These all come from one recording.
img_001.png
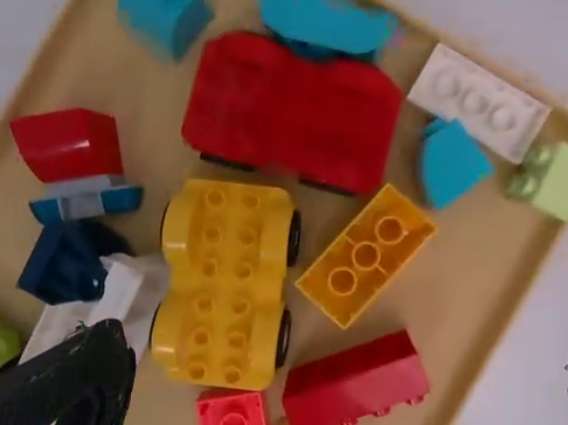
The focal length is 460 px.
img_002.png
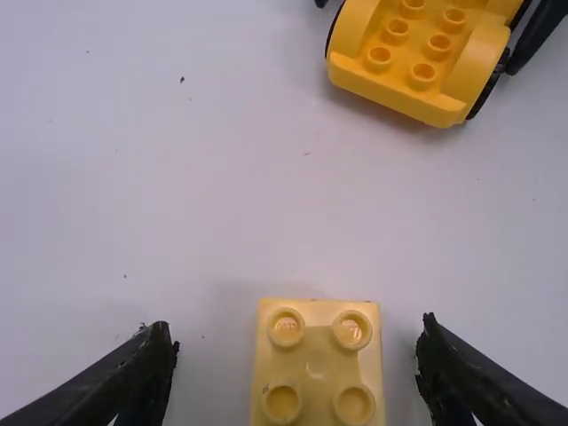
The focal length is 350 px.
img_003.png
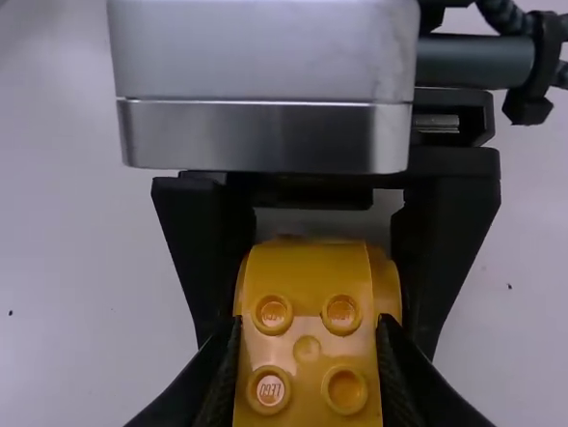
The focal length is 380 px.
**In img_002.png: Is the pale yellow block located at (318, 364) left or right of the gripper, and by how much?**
0.6 cm right, more or less.

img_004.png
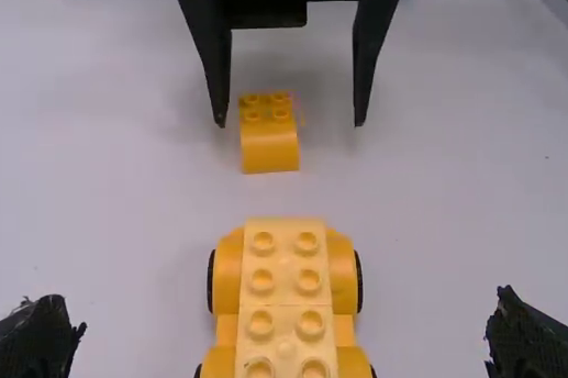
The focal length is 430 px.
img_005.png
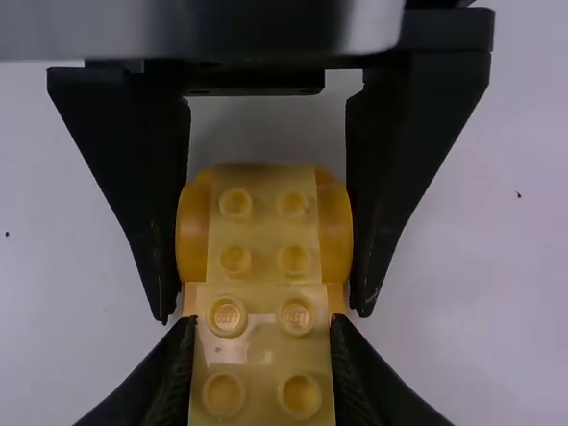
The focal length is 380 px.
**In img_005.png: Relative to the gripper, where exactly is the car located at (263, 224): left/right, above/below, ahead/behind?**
Go 0.0 cm left, 2.0 cm up and 2.2 cm forward.

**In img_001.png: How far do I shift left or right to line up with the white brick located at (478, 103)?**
My estimate is 6.5 cm right.

